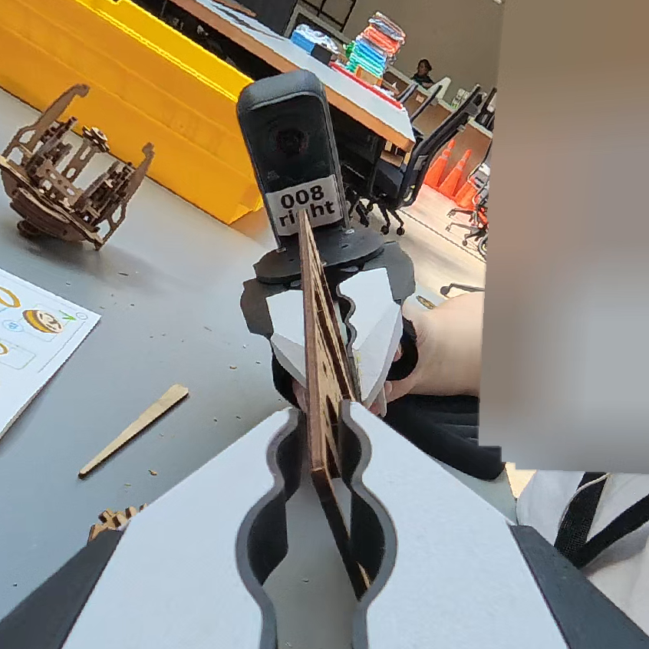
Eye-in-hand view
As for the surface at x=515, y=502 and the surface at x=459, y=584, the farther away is the surface at x=515, y=502.
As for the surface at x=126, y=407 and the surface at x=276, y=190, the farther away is the surface at x=276, y=190.
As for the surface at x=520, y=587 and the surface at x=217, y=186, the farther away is the surface at x=217, y=186.
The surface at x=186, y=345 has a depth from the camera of 40.0cm.
